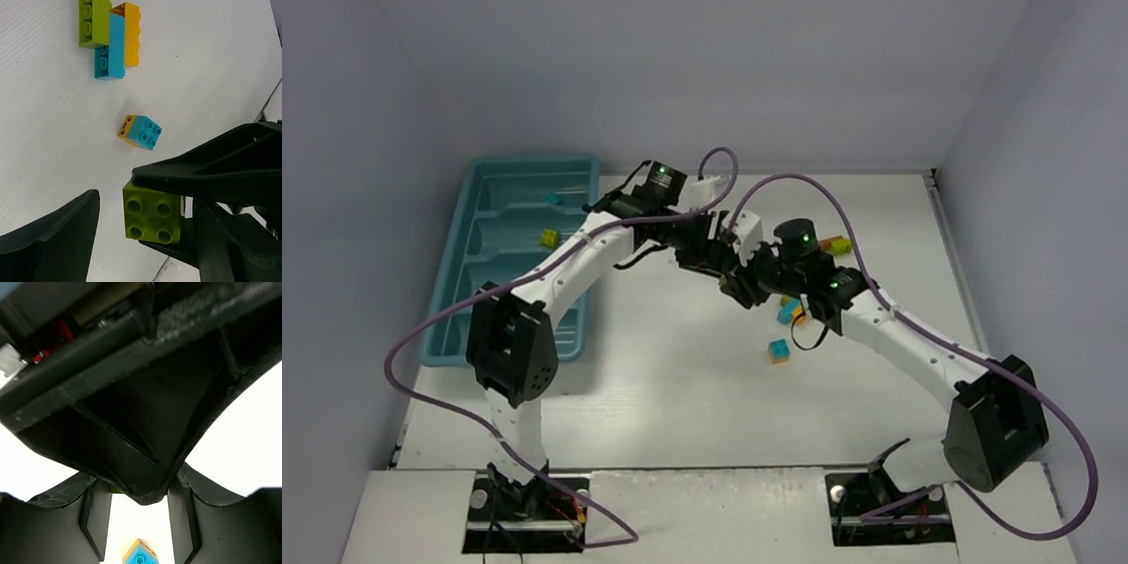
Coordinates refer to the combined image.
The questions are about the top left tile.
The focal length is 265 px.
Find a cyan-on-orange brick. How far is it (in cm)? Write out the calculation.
Position in the image: (140, 131)
Endpoints: (123, 123), (157, 140)
Apparent span = √((157 − 123)² + (140 − 123)²) = 38 px
Actual span ≈ 4.9 cm
Depth = focal length × actual span ÷ apparent span = 265 × 4.9 ÷ 38 = 34.2 cm
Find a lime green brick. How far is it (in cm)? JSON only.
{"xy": [152, 216], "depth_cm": 13.8}
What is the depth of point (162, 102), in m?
0.37
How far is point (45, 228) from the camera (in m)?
0.09
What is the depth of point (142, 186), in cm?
13.8
